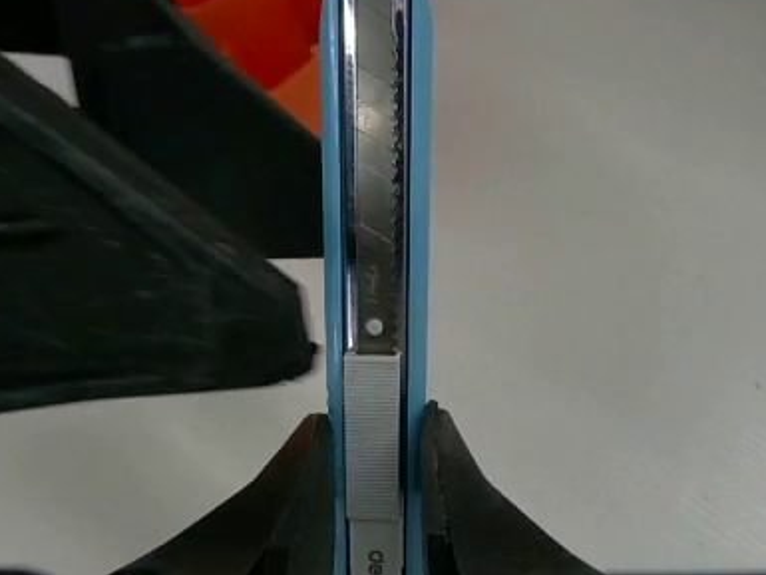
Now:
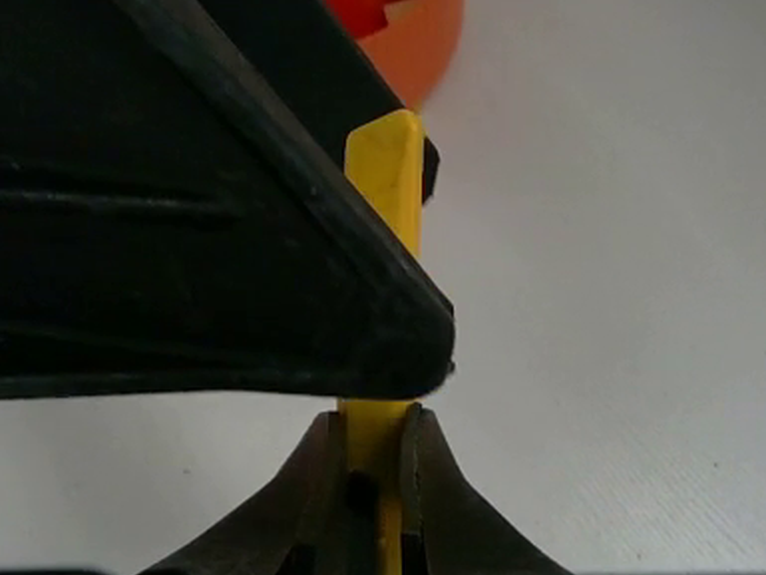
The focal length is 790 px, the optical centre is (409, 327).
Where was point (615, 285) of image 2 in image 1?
[611, 237]
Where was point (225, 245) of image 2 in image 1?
moved
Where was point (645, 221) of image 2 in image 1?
[623, 169]
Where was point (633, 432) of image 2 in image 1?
[669, 374]
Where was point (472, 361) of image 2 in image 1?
[491, 350]
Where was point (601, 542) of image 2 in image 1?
[667, 490]
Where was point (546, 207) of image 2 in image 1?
[523, 185]
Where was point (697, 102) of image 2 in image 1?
[641, 43]
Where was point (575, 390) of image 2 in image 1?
[600, 349]
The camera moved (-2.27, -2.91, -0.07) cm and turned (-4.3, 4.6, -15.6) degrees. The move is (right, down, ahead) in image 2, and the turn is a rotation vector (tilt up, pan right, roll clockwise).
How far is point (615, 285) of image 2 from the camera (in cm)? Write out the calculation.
In image 1: (611, 237)
Lens distortion: small
With the camera's turn undone = (611, 237) rotated by (4.3, -4.6, 15.6) degrees = (571, 228)
Parallax in y = 228 - 285 = -57 px
Pixels from centre = 228 - 327 = -99 px
Depth = (focal length × move down - pixels from centre × move ahead) / parallax = (790 × (-2.91) - (-99) × (-0.07)) / (-57) = (-2298.9 - 6.93) / (-57) = -2305.83 / (-57) = 40.5 cm
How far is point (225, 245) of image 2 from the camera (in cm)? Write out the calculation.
In image 1: it moved, so can't triangulate
Estimated depth ≈ 9.3 cm
